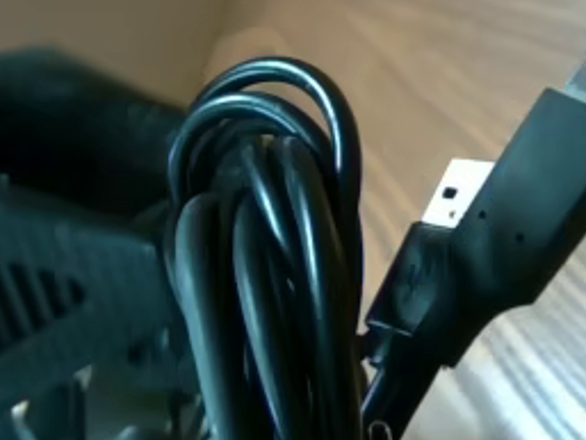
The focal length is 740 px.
Tell me the depth offset from the spot at pixel <445, 427> to the spot at pixel <361, 3>. A rough figure will do. -> 16 cm
Which is further into the scene, the spot at pixel <427, 10> or the spot at pixel <489, 51>? -> the spot at pixel <427, 10>
Tell me the distance between the camera and the spot at pixel <55, 83>. A rough figure will do. -> 17 cm
How far is the spot at pixel <445, 427> from the spot at pixel <427, 10>? A rough figure will do. -> 26 cm
Give me the depth of the spot at pixel <58, 137>. A rough figure will do. -> 17 cm
Can you tell how far the spot at pixel <347, 308> is from the camera? A rough figure will do. -> 8 cm
Estimate, in the real 3D scene, the distance from the spot at pixel <347, 308> to the spot at pixel <489, 51>. A rough figure will do. -> 35 cm
